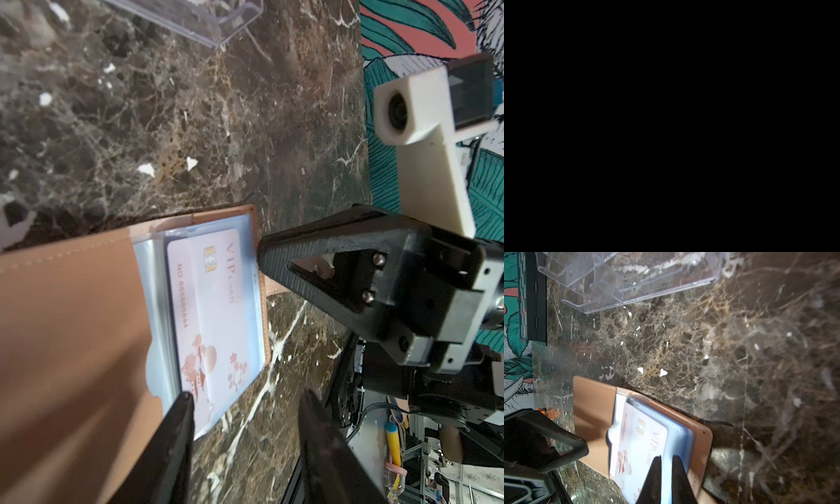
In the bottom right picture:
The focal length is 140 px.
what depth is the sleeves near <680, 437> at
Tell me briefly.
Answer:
Around 9.7 cm.
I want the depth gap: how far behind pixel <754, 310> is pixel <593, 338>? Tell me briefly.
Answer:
I'd say 11.5 cm.
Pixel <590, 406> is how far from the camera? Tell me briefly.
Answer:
About 15.5 cm from the camera.
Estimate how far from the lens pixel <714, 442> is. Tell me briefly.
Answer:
I'd estimate 9.2 cm.
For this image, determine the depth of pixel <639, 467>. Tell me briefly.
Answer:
Maybe 12.1 cm.
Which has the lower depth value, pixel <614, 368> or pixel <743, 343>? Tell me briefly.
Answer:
Pixel <743, 343> is in front.
